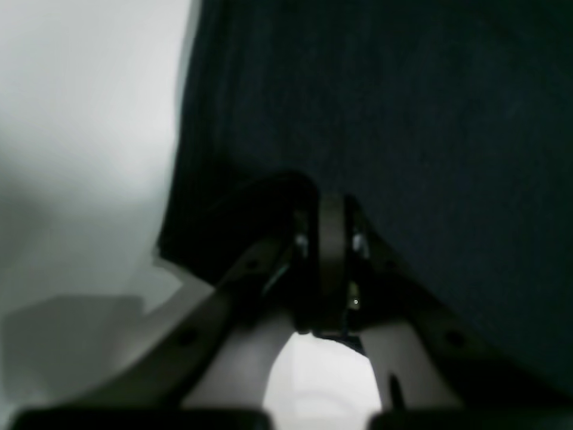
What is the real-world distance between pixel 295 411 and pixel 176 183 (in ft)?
0.369

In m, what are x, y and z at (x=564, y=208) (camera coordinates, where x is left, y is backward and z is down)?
(-0.149, -0.157, -0.004)

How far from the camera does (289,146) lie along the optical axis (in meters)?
0.153

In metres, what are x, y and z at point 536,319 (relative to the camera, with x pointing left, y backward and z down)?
(-0.128, -0.151, 0.053)

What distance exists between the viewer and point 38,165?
0.147m

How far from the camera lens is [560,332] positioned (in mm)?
151

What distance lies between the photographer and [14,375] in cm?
13.9

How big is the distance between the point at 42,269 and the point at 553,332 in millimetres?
240

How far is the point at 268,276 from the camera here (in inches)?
3.21

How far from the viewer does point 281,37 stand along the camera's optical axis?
15.7 cm

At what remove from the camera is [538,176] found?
6.21 inches

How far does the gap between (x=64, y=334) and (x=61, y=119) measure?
0.090 m

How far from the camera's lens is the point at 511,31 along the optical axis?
165mm

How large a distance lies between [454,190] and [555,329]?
0.090 metres

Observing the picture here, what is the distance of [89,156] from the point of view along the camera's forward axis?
148 mm

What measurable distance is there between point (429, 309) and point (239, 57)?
5.48 inches

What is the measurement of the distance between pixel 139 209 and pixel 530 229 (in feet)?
0.621

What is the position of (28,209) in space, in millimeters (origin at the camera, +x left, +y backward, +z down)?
(105, -145, -2)
